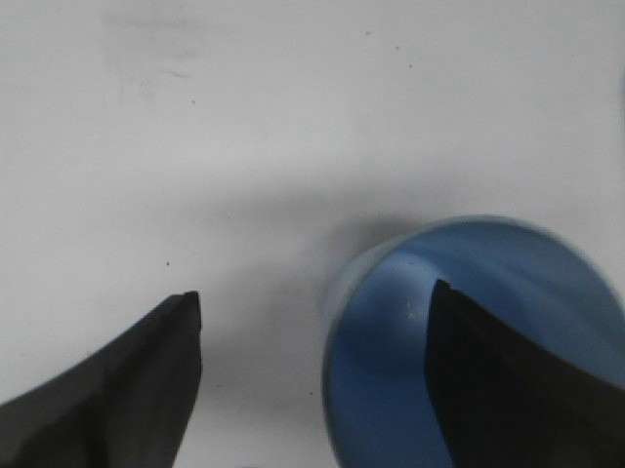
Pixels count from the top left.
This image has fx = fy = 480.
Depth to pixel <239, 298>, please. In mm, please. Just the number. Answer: 182
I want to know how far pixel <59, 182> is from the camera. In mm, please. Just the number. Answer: 177
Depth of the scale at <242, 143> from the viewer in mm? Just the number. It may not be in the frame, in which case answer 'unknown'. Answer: unknown
